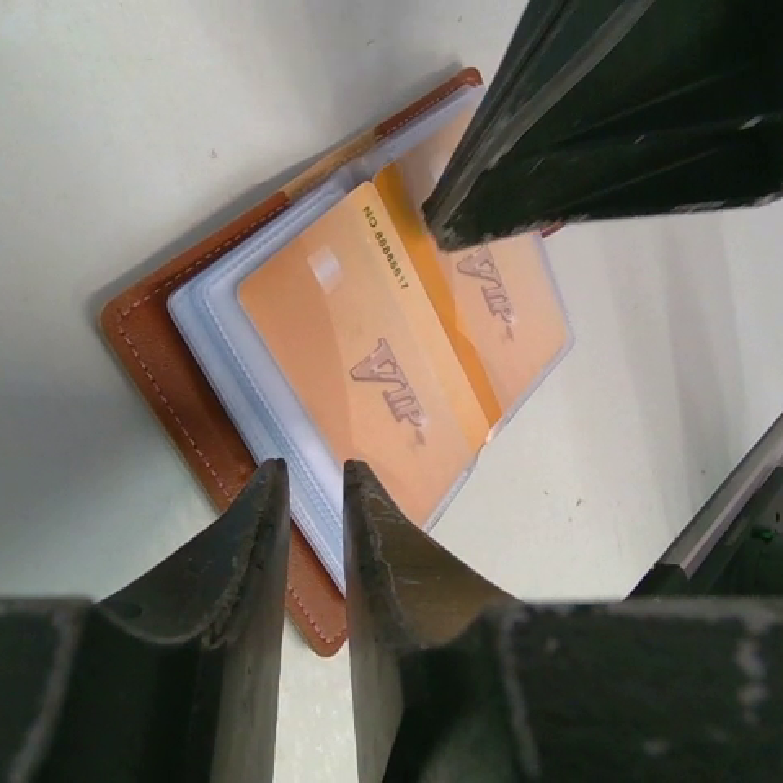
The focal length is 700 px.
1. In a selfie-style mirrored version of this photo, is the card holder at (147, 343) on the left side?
no
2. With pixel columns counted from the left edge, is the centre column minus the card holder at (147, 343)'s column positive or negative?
positive
